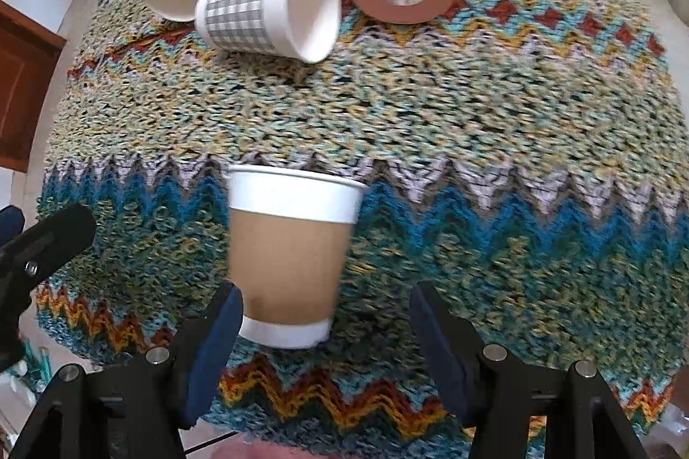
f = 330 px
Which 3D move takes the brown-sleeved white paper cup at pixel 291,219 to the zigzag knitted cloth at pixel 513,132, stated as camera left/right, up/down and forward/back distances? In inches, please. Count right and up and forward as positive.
+5.2, +2.0, +1.4
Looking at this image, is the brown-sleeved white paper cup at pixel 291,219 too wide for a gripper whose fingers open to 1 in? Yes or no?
Yes
